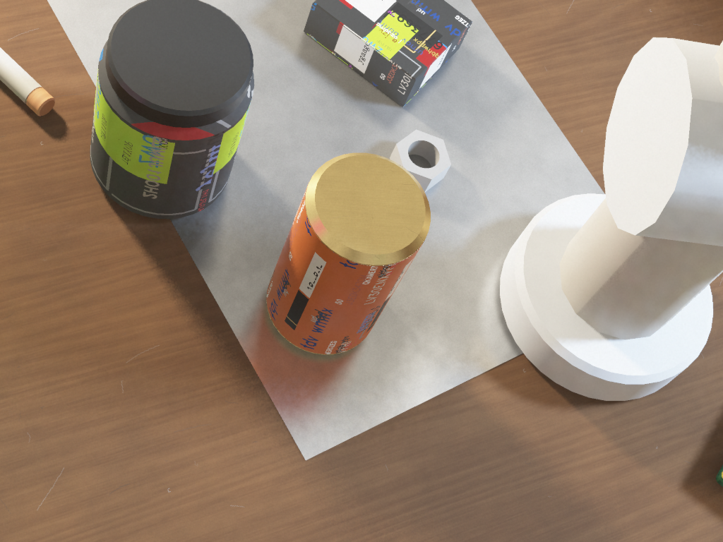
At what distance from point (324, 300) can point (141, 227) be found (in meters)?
0.137

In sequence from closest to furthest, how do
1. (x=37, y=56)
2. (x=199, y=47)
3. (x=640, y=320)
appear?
(x=199, y=47) → (x=640, y=320) → (x=37, y=56)

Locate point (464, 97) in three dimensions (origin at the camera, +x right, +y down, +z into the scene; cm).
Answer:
(6.9, -11.6, 84.0)

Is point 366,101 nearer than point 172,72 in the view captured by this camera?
No

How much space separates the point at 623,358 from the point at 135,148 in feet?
0.997

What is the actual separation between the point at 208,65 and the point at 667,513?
1.208ft

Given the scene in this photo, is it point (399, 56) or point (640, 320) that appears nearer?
point (640, 320)

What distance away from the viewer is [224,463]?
2.250ft

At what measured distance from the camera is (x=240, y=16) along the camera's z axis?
2.710ft

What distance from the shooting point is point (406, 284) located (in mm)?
764

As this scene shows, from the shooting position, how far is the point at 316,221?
0.627 meters

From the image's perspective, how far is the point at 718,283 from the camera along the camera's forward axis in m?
0.821

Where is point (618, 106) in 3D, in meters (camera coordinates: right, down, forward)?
(0.133, -0.085, 0.654)

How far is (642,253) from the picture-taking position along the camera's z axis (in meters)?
0.669

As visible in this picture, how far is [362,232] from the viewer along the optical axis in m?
0.629

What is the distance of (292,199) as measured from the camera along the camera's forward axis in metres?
0.772

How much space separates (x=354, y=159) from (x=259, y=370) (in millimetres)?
143
